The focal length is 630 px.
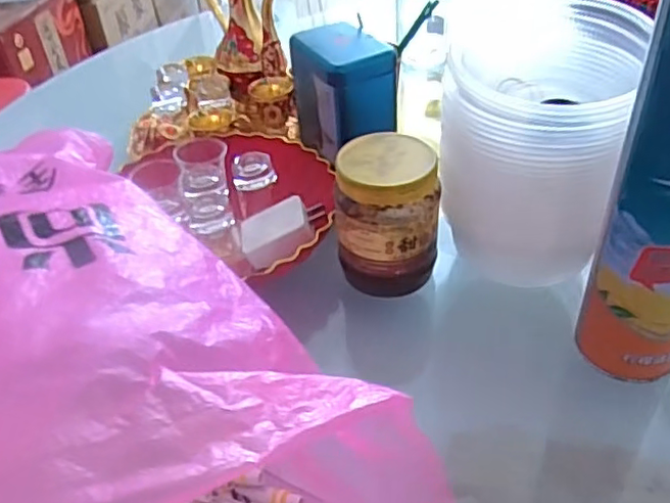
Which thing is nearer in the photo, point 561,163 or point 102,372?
point 102,372

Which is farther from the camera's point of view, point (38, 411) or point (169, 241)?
point (169, 241)

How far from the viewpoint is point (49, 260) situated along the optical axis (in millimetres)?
282

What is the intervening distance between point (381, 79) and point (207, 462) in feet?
1.201

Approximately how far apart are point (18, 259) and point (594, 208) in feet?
1.084

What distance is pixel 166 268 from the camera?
0.979 ft

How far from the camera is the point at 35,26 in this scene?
5.604ft

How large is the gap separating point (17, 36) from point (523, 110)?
5.366 ft

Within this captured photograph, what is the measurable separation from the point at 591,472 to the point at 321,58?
34.9 centimetres

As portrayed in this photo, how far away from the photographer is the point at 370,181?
1.366 ft

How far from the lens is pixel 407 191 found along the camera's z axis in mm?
415

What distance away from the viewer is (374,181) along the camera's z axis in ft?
1.364

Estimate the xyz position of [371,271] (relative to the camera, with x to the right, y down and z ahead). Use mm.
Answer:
(26, 14, 457)

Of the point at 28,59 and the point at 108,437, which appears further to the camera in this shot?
the point at 28,59

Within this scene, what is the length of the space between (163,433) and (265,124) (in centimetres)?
48.7

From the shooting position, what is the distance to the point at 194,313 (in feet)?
0.900

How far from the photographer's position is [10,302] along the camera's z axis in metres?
0.252

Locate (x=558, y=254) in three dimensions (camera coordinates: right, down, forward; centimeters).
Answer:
(15.6, 0.2, 44.2)

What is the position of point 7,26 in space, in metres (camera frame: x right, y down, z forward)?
(-0.844, -0.581, 1.625)

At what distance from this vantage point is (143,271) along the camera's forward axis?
28.3 centimetres

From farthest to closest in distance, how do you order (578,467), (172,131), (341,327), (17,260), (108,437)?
1. (172,131)
2. (341,327)
3. (578,467)
4. (17,260)
5. (108,437)

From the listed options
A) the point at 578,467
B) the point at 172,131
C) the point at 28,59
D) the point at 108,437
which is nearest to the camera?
the point at 108,437

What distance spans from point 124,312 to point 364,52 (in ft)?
1.058
